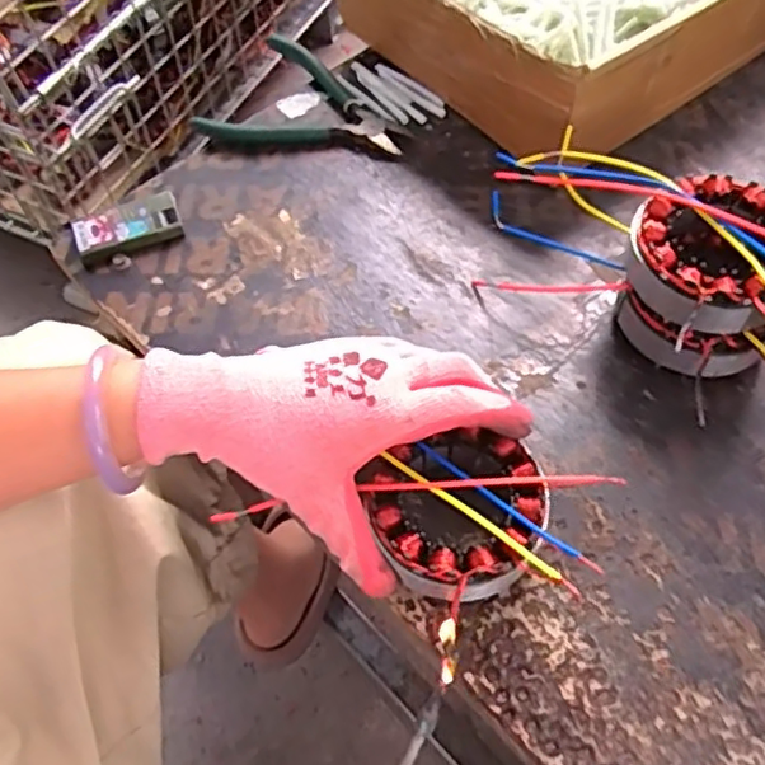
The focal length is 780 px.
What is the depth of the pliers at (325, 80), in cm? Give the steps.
Opposite edges: (192, 127), (393, 141)
Actual size across the line of sight ≈ 14.3 cm
Size in the image = √((393 − 192)² + (141 − 127)²) = 201 px
Depth = focal length × actual size / size in the image = 780 × 14.3 / 201 = 55.5 cm
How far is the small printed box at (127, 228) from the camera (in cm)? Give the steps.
Opposite edges: (74, 244), (178, 212)
Actual size across the line of sight ≈ 7.1 cm
Size in the image = √((178 − 74)² + (244 − 212)²) = 109 px
Depth = focal length × actual size / size in the image = 780 × 7.1 / 109 = 50.8 cm
